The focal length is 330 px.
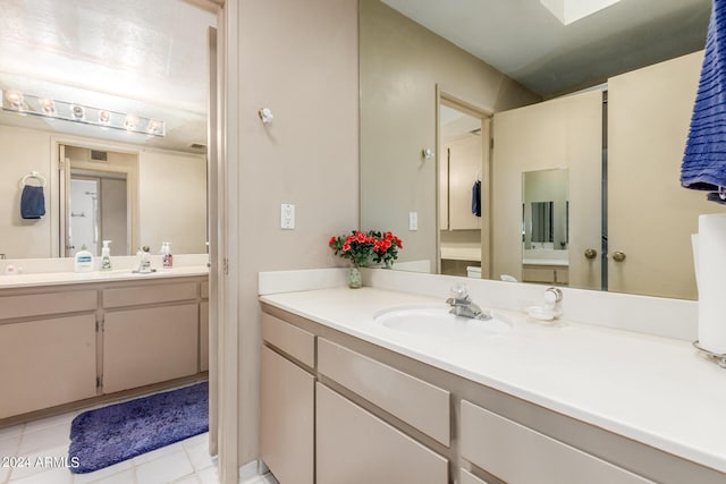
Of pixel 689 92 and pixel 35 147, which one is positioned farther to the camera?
pixel 35 147

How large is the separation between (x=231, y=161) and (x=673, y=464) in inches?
60.4

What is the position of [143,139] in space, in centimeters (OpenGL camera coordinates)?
(-183, 85, -274)

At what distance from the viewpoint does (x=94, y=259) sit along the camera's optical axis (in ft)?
8.08

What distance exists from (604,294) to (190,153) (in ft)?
10.4

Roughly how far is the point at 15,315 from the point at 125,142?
1459mm

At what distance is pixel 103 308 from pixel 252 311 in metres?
1.36

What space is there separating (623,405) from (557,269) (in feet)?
2.25

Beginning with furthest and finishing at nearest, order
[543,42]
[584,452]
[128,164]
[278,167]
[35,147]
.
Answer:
[128,164] > [35,147] > [278,167] > [543,42] > [584,452]

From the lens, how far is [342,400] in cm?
100

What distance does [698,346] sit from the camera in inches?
28.3

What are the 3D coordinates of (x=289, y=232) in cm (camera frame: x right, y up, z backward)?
(-36, 4, -160)

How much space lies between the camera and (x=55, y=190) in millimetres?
2354

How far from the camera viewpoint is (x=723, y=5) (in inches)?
25.3

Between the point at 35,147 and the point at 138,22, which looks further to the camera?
the point at 35,147

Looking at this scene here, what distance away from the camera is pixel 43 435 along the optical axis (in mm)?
1867

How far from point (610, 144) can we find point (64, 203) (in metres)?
3.25

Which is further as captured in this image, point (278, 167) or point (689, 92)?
point (278, 167)

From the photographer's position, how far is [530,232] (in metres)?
1.21

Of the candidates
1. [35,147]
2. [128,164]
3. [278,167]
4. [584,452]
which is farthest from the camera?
[128,164]

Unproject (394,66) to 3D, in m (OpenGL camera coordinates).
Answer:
(0.17, 0.96, -1.80)

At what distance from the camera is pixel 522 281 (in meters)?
1.20

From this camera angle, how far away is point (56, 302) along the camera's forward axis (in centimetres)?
199
